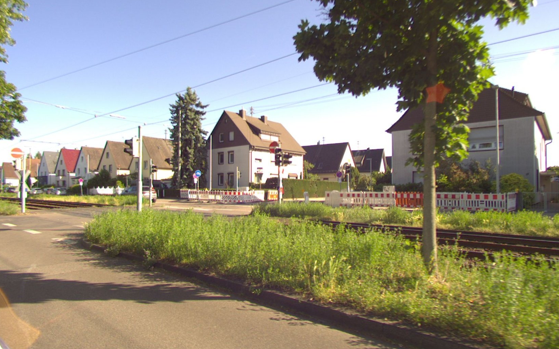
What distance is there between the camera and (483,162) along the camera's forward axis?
2600 centimetres

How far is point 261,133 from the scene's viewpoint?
45.0 metres

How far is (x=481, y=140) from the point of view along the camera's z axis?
26.3 metres

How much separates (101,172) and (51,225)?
205 ft

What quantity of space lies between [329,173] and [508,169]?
36610mm

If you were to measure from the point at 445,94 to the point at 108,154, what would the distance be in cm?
7330

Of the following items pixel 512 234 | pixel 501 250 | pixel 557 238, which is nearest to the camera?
pixel 501 250

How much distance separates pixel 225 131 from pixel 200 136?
3.33m

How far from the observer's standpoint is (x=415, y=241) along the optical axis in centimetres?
969

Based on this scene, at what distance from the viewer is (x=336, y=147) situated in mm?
65322

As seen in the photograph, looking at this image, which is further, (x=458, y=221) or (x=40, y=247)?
(x=458, y=221)

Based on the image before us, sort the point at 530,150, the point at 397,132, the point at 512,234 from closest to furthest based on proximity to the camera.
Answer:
the point at 512,234 → the point at 530,150 → the point at 397,132

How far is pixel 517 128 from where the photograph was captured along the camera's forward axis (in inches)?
976

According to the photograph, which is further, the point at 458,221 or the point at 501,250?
the point at 458,221

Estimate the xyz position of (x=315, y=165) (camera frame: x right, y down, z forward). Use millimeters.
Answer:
(6619, -1569, 63780)

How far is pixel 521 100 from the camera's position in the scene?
2830 cm

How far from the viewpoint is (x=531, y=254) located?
313 inches

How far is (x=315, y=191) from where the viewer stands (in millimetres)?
43399

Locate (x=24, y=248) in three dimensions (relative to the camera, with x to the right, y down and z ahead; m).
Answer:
(-6.38, 1.79, 8.27)

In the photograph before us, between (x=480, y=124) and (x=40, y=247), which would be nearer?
(x=40, y=247)

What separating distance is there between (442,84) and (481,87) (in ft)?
1.44

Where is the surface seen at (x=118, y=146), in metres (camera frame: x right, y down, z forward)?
(-33.56, -5.77, 69.71)

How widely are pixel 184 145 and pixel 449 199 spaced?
1276 inches
